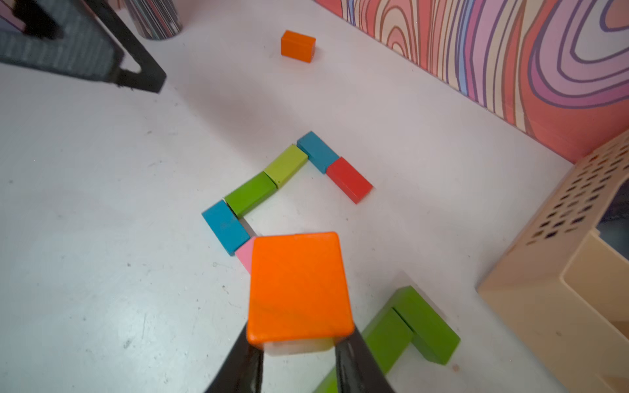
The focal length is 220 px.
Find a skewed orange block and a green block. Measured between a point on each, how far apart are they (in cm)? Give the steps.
Skewed orange block: pixel (300, 310), depth ≈ 6.8 cm
Green block: pixel (258, 189), depth ≈ 28.0 cm
Difference in the image plane ≈ 7.0 cm
Depth difference = 28.0 - 6.8 = 21.2 cm
Total distance = √(difference in the image plane² + depth difference²) = √(7.0² + 21.2²) = 22.3 cm
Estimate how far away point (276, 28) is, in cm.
46.9
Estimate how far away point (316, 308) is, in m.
0.068
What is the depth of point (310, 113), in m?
0.366
